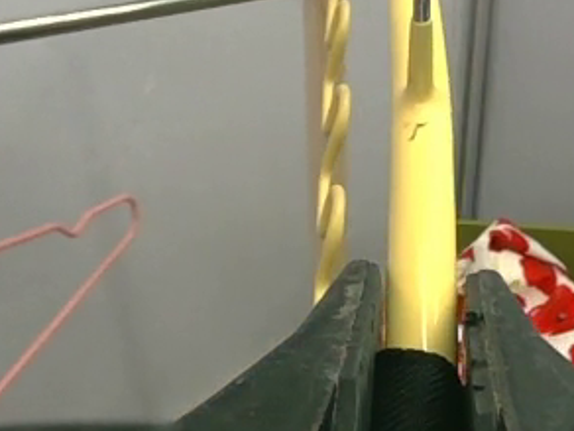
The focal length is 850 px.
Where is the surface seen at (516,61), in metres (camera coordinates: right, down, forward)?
(0.276, -0.184, 0.984)

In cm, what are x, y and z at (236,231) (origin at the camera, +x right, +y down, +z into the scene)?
(-4.6, 1.5, 87.8)

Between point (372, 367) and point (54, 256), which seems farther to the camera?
point (54, 256)

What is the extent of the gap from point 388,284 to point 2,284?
2.117 feet

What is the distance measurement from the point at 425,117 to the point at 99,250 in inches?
25.82

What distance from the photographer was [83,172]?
73.7cm

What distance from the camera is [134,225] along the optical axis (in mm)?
780

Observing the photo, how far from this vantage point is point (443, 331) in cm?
12.5

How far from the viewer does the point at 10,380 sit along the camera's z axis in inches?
30.37

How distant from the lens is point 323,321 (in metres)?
0.116

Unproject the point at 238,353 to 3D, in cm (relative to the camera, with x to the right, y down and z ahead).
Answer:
(-4.7, 14.7, 95.2)

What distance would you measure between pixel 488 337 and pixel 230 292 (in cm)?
80.7

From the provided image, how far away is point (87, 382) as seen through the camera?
83.1 cm

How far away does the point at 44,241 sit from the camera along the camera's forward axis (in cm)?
74.1

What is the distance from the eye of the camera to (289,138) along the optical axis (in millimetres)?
875

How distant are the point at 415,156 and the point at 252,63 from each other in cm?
67.4

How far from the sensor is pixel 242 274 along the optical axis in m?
0.908

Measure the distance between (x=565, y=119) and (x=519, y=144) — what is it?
82 mm

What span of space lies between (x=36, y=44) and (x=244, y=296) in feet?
1.193
